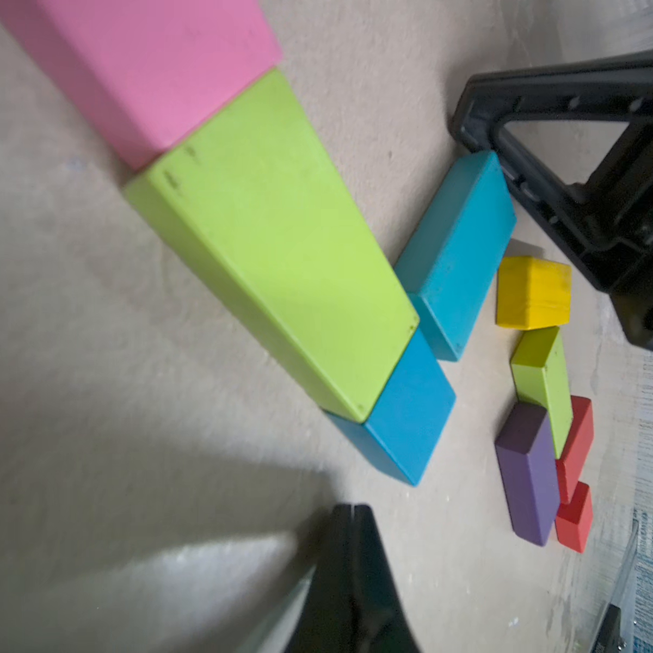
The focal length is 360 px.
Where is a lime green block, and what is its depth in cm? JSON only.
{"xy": [244, 198], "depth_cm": 5.8}
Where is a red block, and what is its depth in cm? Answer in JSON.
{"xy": [581, 431], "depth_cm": 21.4}
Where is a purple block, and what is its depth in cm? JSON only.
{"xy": [523, 441], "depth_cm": 15.6}
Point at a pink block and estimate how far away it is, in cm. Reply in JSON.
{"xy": [150, 64], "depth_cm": 4.7}
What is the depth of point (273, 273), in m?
0.06
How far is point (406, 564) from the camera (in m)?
0.11
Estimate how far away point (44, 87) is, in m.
0.05
